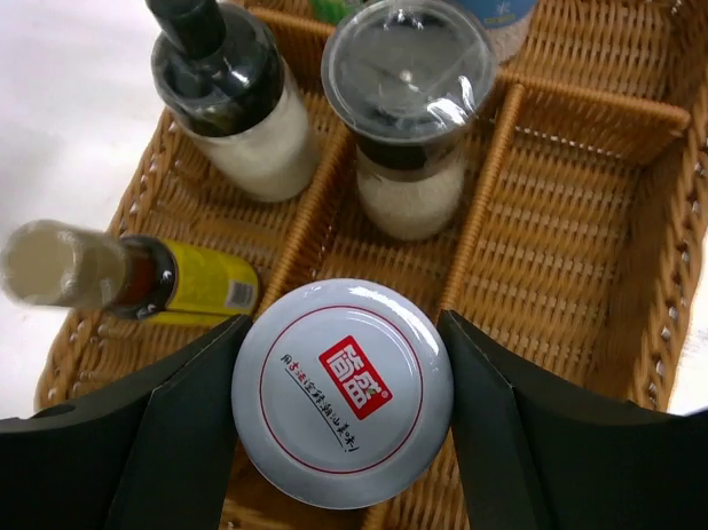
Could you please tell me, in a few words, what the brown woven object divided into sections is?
A wicker basket
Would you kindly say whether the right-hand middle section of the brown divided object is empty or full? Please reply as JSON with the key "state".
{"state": "empty"}
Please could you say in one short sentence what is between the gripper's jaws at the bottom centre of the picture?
It is a container with a round white lid bearing a red logo.
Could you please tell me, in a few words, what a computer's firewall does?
Filters network traffic
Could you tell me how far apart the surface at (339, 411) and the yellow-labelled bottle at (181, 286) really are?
103 millimeters
